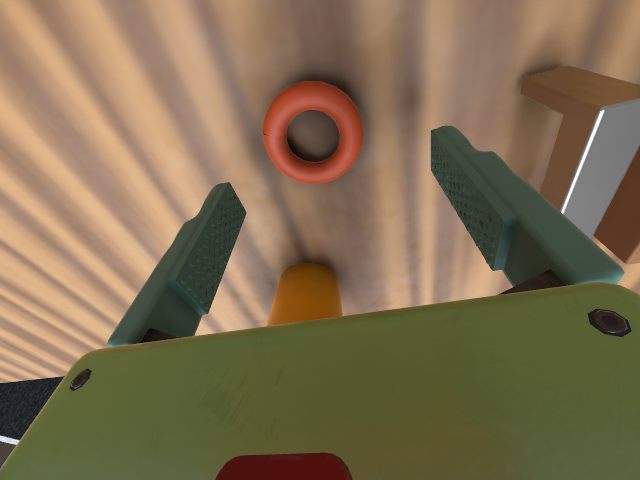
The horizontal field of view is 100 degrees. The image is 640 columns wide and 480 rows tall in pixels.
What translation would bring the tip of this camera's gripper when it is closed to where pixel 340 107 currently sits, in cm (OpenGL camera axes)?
(0.8, 4.6, -1.8)

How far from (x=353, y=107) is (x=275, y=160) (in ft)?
0.201

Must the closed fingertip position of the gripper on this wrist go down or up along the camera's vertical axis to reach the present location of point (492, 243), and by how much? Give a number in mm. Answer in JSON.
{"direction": "down", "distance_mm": 35}

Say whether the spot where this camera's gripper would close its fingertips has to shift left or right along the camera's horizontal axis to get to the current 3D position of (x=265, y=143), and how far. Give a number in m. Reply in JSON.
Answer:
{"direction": "left", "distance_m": 0.040}

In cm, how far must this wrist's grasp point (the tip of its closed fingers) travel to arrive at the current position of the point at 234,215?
5.4

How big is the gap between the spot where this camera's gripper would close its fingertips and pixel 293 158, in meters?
0.055

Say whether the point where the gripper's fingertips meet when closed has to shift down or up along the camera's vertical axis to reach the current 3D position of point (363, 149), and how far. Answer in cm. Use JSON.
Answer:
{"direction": "up", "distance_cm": 3.1}

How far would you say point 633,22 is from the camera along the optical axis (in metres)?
0.143

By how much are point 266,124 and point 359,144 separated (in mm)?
61

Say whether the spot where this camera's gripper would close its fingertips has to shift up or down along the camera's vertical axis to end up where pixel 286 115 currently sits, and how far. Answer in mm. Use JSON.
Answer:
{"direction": "up", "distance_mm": 43}

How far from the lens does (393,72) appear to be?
160 mm

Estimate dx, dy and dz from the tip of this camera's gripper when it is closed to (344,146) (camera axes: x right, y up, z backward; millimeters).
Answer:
(12, 28, -36)

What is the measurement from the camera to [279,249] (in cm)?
26.1

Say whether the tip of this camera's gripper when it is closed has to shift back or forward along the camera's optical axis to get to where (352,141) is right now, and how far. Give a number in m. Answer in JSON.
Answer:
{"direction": "forward", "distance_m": 0.032}

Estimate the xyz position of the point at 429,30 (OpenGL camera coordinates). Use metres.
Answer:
(0.060, 0.115, -0.147)

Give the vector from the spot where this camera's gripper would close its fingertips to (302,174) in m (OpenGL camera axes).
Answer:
(-0.017, 0.013, -0.048)

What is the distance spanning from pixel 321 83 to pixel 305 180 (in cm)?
6.2

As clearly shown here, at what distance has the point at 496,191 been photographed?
81mm

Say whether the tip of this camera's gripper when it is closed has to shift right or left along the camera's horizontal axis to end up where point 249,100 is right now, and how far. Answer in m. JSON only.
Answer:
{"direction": "left", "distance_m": 0.050}

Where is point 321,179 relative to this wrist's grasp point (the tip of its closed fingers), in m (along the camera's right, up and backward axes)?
(-0.003, 0.010, -0.051)
